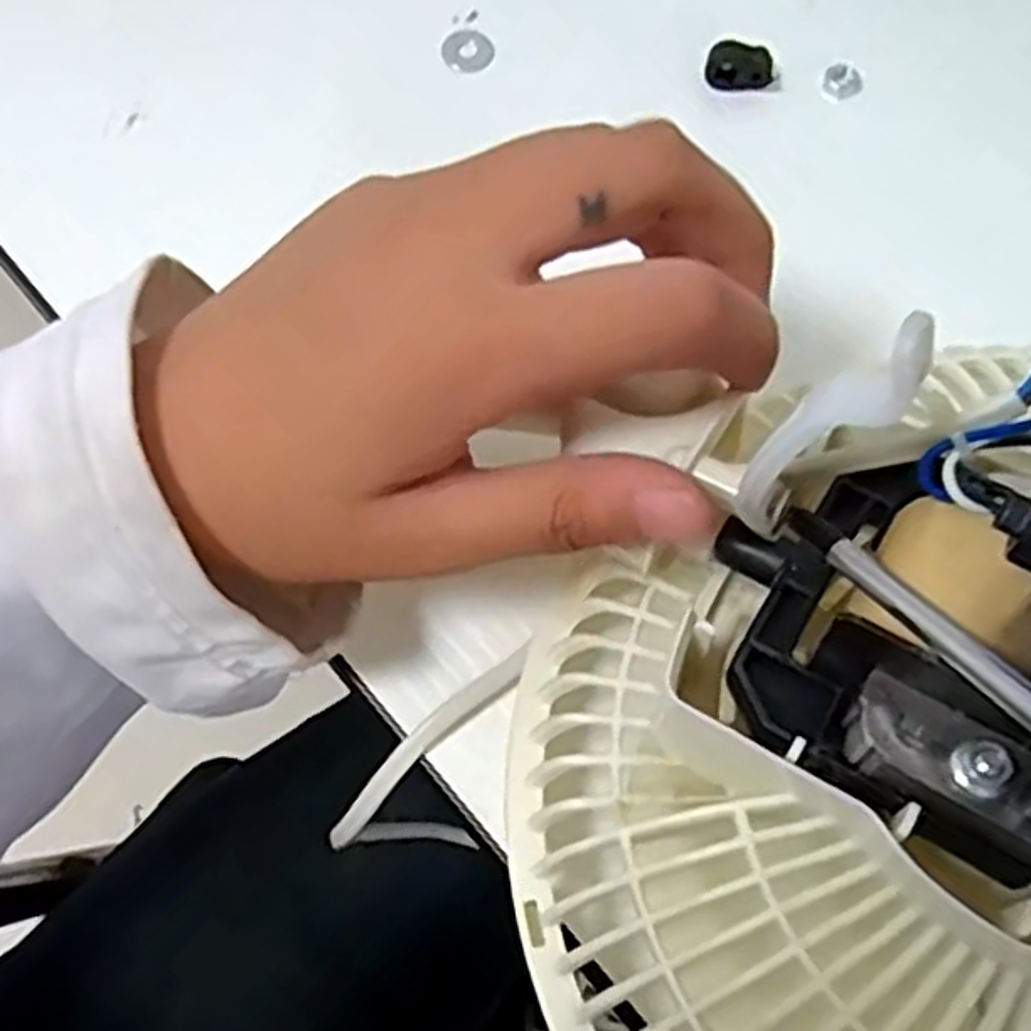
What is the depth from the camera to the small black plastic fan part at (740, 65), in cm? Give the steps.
Edge pixels: (704, 66), (774, 66)
Real span parallel to the image plane ~ 2.1 cm
Span in the image = 774 - 704 = 70 px
Focal length ~ 1010 px
Distance from the camera = focal length * real span / span in the image = 1010 * 2.1 / 70 = 30.3 cm
